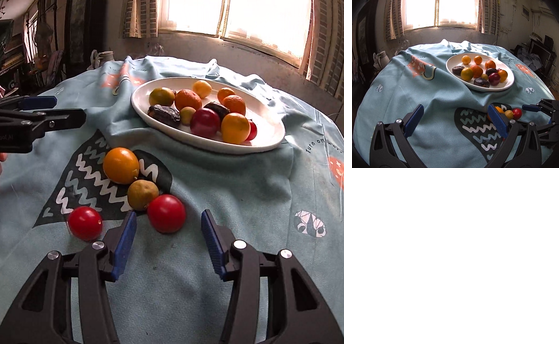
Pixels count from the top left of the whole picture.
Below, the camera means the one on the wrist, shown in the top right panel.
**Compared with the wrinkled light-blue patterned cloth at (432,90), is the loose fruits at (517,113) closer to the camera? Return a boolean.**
True

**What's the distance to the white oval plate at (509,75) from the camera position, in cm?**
24.4 cm

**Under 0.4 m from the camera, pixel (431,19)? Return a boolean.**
False

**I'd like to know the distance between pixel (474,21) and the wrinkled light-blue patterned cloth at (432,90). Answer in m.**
1.099 m

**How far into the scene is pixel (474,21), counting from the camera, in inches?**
32.7 in

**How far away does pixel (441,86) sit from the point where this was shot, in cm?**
20.6 cm

